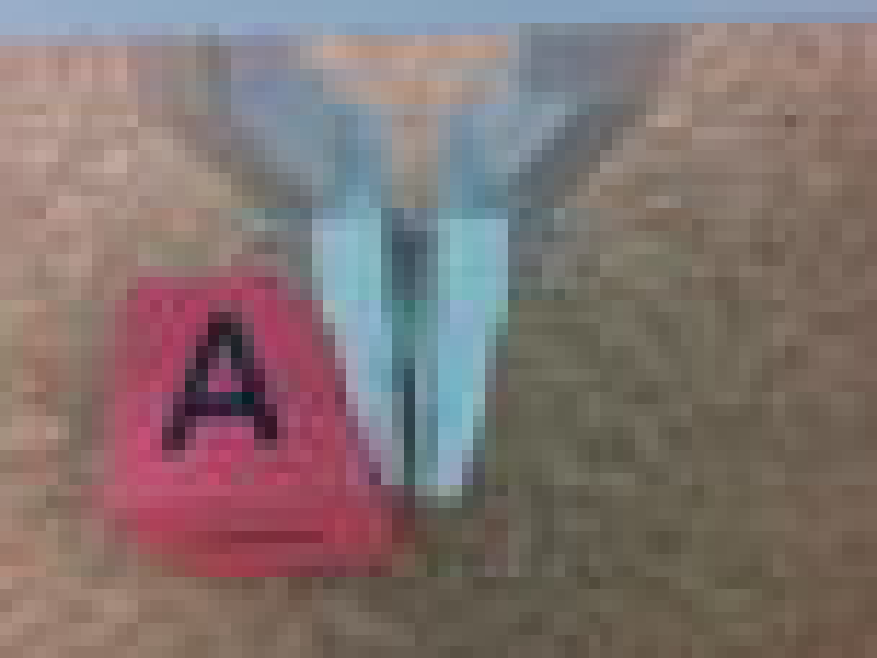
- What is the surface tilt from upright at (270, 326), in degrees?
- 66 deg
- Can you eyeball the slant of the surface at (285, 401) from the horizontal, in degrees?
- 14 deg
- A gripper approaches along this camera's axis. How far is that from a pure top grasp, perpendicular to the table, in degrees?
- 29 deg
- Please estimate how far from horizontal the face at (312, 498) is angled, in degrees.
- 88 deg
